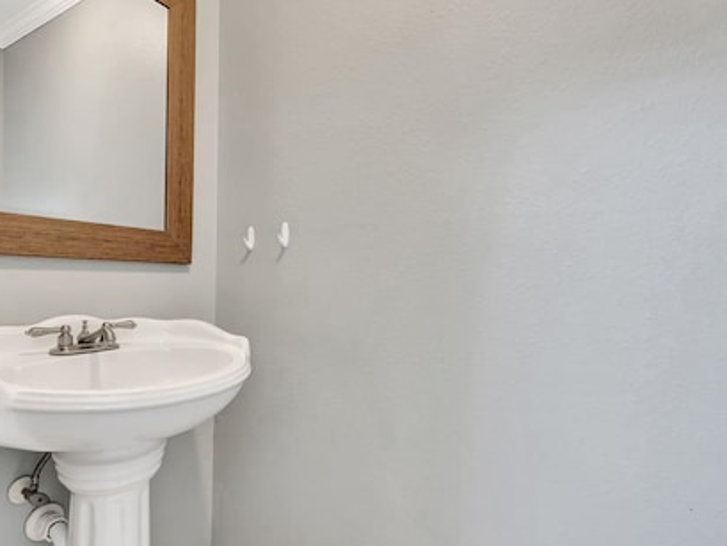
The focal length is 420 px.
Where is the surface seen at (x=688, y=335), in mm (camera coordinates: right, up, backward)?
(561, -111, -778)

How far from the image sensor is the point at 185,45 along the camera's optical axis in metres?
1.21

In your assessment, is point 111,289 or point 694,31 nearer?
point 694,31

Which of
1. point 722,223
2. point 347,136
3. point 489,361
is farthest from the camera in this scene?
point 347,136

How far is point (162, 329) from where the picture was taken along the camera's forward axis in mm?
1089

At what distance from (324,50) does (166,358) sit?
91 centimetres

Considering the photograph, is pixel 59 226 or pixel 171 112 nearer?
pixel 59 226

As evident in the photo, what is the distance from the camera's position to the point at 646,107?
811 millimetres

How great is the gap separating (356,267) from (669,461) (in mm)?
726

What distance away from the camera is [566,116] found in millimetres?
870

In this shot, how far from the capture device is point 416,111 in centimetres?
102

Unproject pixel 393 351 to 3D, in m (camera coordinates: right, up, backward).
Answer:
(0.07, -0.19, -1.03)

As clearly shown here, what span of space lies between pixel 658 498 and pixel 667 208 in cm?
52

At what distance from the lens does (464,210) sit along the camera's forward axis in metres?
0.96

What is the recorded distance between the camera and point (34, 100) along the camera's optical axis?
93 centimetres

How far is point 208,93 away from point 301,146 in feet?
1.32

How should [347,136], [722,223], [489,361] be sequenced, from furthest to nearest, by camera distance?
[347,136]
[489,361]
[722,223]

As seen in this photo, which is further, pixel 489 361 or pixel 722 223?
pixel 489 361

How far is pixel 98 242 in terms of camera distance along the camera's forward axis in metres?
1.01

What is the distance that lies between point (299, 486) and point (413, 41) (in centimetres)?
120

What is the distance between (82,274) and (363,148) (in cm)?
78

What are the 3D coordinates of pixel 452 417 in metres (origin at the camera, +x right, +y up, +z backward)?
(0.20, -0.33, -0.96)

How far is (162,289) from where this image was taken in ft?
3.85
